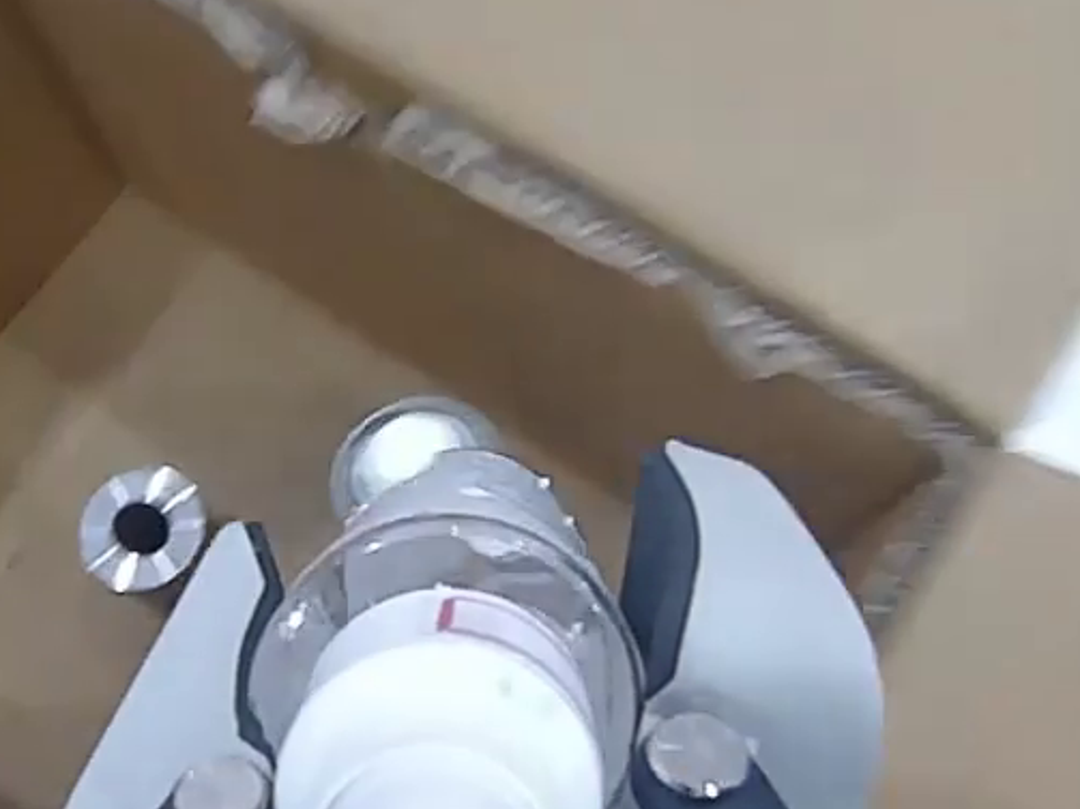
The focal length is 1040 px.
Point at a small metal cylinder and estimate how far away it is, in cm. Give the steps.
Pixel: (142, 531)
Edges: (142, 468), (142, 593)
Size in pixels = 593 - 468 = 125 px
True size ~ 3.9 cm
Depth = focal length * true size / size in pixels = 1040 * 3.9 / 125 = 32.4 cm
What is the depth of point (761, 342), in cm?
21.7
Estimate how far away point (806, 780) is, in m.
0.097
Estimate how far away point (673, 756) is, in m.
0.089
